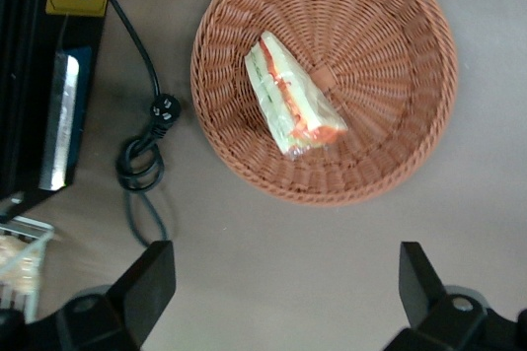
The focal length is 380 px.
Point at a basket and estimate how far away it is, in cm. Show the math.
Position in the image: (414, 12)
Edges: (190, 72), (456, 72)
Size in pixels = 456 − 190 = 266 px
True size ≈ 29.0 cm
Depth = focal length × true size ÷ size in pixels = 380 × 29.0 ÷ 266 = 41.4 cm
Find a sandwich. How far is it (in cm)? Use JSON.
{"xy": [291, 94], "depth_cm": 38.1}
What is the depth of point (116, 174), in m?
0.515
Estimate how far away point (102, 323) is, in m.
0.096
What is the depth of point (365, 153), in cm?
47.9
